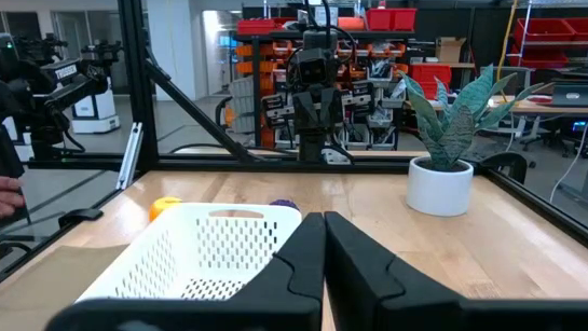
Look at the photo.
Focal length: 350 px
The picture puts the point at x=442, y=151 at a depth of 0.557 m.
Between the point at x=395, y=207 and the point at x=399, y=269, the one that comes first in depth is the point at x=399, y=269.
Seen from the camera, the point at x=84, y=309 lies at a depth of 0.033 m.
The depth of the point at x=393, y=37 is 2.124 m.
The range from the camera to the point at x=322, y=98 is 0.561 m.
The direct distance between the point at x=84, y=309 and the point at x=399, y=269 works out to 0.053 m.
